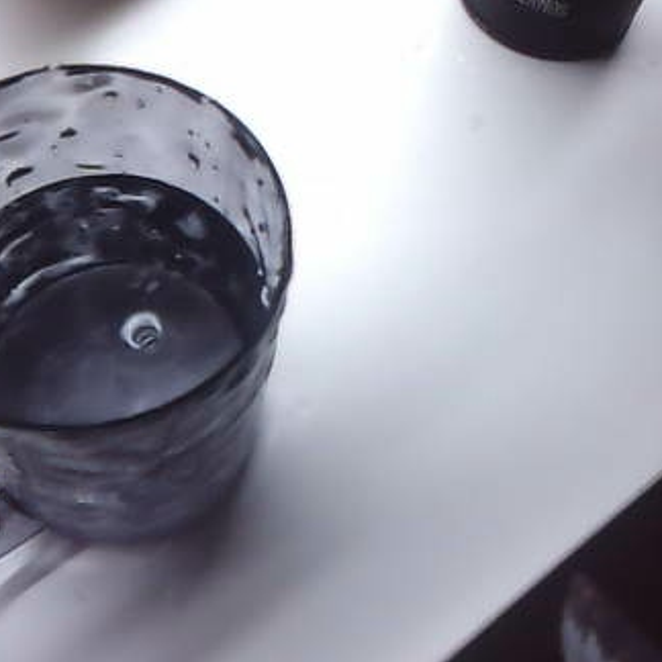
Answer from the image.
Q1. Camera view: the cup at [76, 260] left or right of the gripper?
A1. Left for the cup at [76, 260].

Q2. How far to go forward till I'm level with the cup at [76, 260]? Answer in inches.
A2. Roughly 5.3 in ahead of the tips.

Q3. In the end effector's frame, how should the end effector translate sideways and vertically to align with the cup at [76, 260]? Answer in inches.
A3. Go 1.8 in to the left and 1.4 in down.

